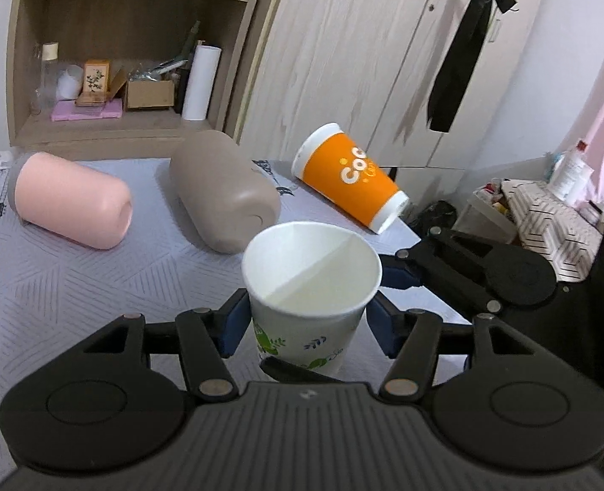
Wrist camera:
Estimate the distance from the camera to the spot at pixel (522, 113). Use a full sentence.
The camera sees the spot at pixel (522, 113) at a depth of 40.3 inches.
Estimate the distance from the camera to the spot at pixel (419, 227). Use a full sentence.
The camera sees the spot at pixel (419, 227) at a depth of 50.2 inches.
Estimate the distance from the camera to the spot at pixel (553, 139). Use a full sentence.
The camera sees the spot at pixel (553, 139) at a depth of 36.8 inches.
Estimate the distance from the camera to the spot at pixel (366, 34). Use a full sentence.
The camera sees the spot at pixel (366, 34) at a depth of 22.8 inches.
Estimate the distance from the camera to the spot at pixel (321, 6). Use a full sentence.
The camera sees the spot at pixel (321, 6) at a depth of 19.3 inches.
Estimate the distance from the camera to the spot at pixel (441, 9). Use a full sentence.
The camera sees the spot at pixel (441, 9) at a depth of 23.4 inches.
What distance is the spot at pixel (416, 67) from the camera at? Use a full sentence.
The spot at pixel (416, 67) appears at a camera distance of 27.9 inches.
